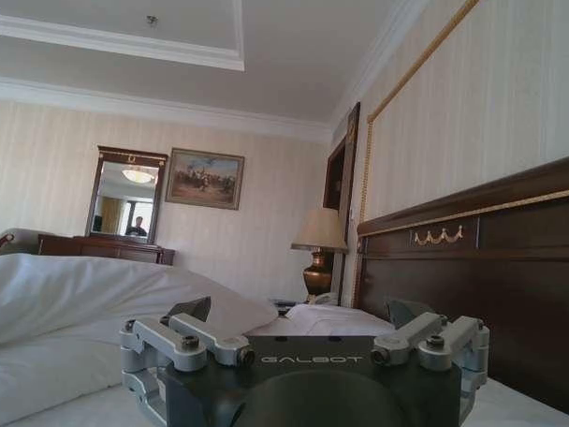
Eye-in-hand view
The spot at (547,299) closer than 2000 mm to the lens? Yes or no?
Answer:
Yes
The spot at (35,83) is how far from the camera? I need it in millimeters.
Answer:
3891 mm
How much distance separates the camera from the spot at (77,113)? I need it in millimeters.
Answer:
3967 mm
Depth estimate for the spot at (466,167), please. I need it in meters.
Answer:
1.283 m
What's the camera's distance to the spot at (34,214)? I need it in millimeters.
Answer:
3804 mm
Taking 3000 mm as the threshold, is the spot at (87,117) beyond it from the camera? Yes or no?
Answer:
Yes
